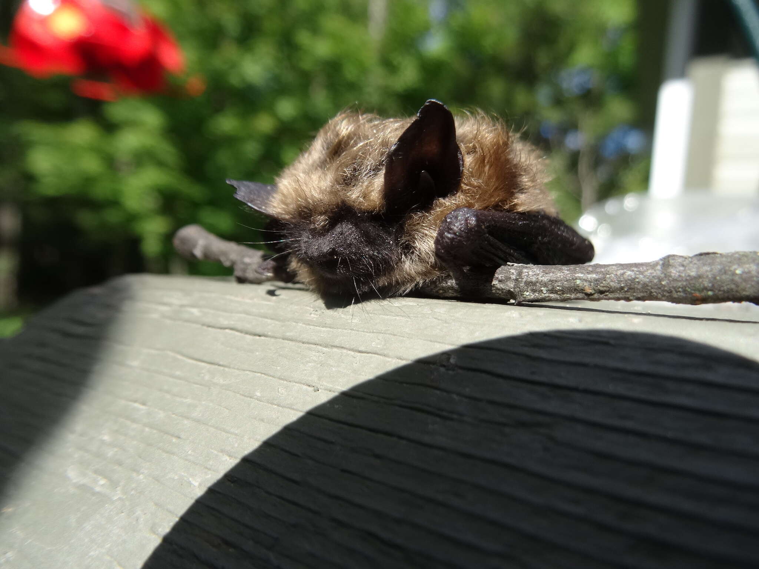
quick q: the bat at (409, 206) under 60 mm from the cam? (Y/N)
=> N
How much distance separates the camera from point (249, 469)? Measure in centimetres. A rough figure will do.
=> Approximately 7 cm.
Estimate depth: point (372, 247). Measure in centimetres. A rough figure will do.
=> Depth: 9 cm.
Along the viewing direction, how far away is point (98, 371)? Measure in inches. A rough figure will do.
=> The depth is 4 in.
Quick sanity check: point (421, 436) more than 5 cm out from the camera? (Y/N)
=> Y
